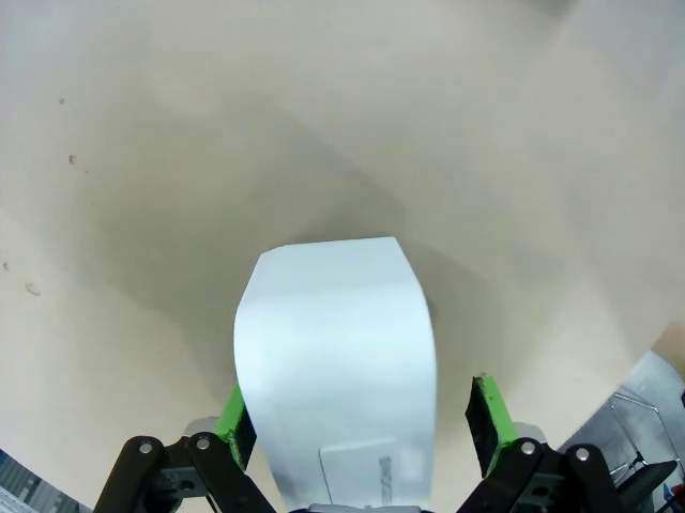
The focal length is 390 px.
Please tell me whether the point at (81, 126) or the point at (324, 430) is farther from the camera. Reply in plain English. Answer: The point at (81, 126) is more distant.
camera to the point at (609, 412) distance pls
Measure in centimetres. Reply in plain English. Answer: I'd estimate 127.5 centimetres.
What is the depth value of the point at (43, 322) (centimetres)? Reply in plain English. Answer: 16.3 centimetres or so.
